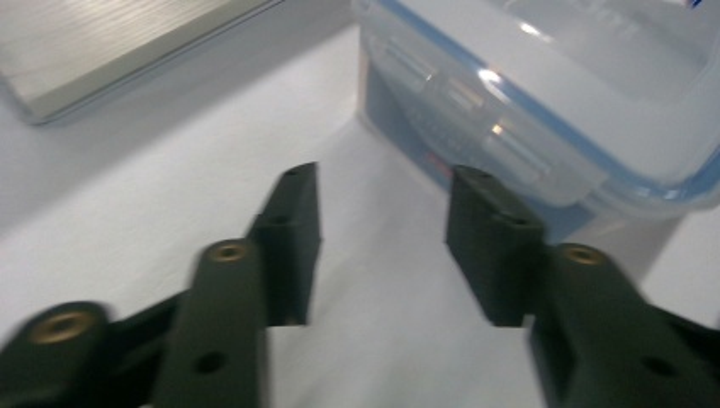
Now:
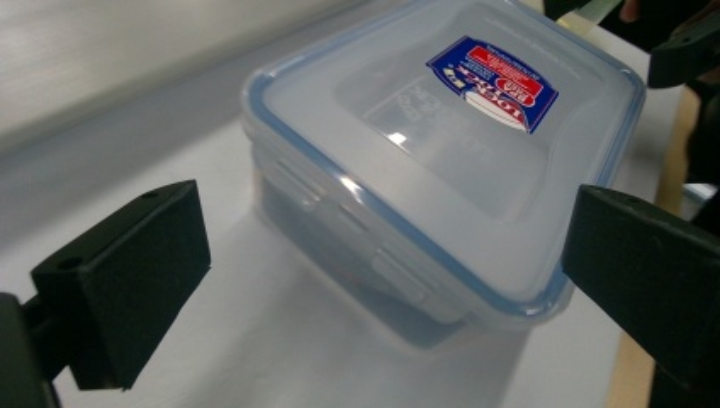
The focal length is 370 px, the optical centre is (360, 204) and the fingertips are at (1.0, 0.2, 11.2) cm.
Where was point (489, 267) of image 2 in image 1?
[623, 146]
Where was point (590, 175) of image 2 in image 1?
out of view
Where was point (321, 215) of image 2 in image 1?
[431, 95]
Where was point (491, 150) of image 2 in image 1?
[644, 33]
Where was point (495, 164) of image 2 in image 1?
[647, 47]
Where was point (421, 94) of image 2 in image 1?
out of view
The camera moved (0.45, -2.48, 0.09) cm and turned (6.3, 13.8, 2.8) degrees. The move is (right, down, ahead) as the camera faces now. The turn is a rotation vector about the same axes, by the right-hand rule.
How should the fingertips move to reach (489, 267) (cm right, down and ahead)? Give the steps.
In image 1: (623, 146)
Lens distortion: small
Without the rotation = (623, 146) rotated by (-6.3, -13.8, -2.8) degrees = (503, 183)
Parallax in y = 183 - 267 = -84 px
Pixels from centre = 183 - 204 = -21 px
Depth = (focal length * move down - pixels from centre * move ahead) / parallax = (370 * (-2.48) - (-21) * 0.09) / (-84) = (-917.6 - (-1.89)) / (-84) = -915.71 / (-84) = 10.9 cm
Right of the camera = (x - centre x) * depth / focal length = (489 - 360) * 10.9 / 370 = 3.8 cm
Down from the camera = (y - centre y) * depth / focal length = (267 - 204) * 10.9 / 370 = 1.9 cm
Offset = (right, down, depth) - fingertips = (3.8, 1.9, 10.9) - (1.0, 0.2, 11.2) = (2.8, 1.7, -0.3) cm
Between the fingers? maybe
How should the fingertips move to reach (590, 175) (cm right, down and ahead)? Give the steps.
In image 1: out of view, so can't triangulate
Depth ≈ 14.2 cm
Right of the camera = (x - centre x) * depth / focal length = (590 - 360) * 14.2 / 370 = 8.8 cm
Down from the camera = (y - centre y) * depth / focal length = (175 - 204) * 14.2 / 370 = -1.1 cm
Offset = (right, down, depth) - fingertips = (8.8, -1.1, 14.2) - (1.0, 0.2, 11.2) = (7.8, -1.3, 3.0) cm
Between the fingers? no
